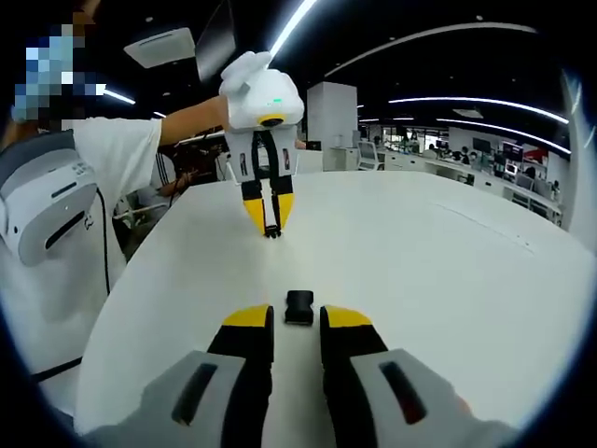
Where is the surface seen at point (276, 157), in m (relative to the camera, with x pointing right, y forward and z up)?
(-0.027, 0.238, 0.083)

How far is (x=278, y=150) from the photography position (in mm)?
236

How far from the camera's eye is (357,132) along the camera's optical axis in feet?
13.457

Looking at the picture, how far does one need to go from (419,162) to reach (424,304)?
3.007 m

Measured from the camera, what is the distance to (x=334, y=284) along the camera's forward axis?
6.48 inches

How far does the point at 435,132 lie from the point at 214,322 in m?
6.282

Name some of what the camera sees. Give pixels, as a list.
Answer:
- white shirt (103,159)

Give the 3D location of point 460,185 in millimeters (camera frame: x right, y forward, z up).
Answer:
(712, 633, 165)

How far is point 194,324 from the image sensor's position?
0.390 feet

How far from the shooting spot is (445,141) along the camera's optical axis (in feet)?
13.251

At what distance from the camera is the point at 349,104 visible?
4663 millimetres

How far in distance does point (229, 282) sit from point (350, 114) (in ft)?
18.813

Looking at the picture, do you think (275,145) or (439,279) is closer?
(439,279)

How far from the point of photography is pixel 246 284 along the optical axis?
16.6cm

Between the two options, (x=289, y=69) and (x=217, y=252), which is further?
(x=289, y=69)

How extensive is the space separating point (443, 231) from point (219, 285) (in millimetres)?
316

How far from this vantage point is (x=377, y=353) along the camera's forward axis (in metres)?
0.066

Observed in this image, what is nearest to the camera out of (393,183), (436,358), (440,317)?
(436,358)
